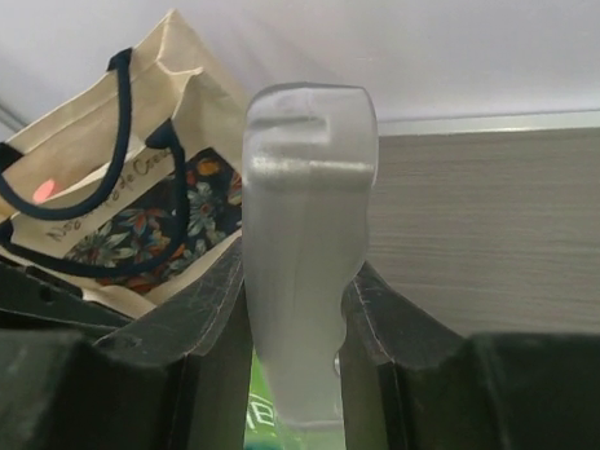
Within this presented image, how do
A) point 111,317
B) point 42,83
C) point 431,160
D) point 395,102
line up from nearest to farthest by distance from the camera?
point 111,317
point 431,160
point 395,102
point 42,83

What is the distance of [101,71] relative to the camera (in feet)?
2.555

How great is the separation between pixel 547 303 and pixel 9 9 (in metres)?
0.785

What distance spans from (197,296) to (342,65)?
56.8 centimetres

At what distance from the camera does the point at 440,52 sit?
559 mm

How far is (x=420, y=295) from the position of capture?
537mm

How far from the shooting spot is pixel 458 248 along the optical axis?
0.544 metres

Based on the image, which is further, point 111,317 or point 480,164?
point 480,164

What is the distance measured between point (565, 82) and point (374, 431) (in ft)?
1.927

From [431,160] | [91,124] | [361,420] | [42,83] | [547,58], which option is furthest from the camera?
[42,83]

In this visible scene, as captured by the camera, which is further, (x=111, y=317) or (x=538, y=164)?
(x=538, y=164)

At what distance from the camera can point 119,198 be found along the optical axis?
1.848 ft

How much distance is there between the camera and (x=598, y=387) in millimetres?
32

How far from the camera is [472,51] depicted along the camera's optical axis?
544 millimetres

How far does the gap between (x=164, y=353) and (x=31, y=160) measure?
0.585 metres

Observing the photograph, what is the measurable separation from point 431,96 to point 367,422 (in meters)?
0.606

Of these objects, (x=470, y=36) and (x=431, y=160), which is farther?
(x=431, y=160)

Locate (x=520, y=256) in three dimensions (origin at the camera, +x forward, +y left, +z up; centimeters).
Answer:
(51.0, -22.3, -3.2)

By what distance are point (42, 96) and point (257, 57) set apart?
1.569 feet

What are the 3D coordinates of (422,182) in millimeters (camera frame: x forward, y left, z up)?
(603, -146, 51)

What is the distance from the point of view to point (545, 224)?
0.514 metres

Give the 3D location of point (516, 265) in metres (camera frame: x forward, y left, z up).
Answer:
(0.507, -0.217, -0.041)

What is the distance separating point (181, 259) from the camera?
2.174 ft
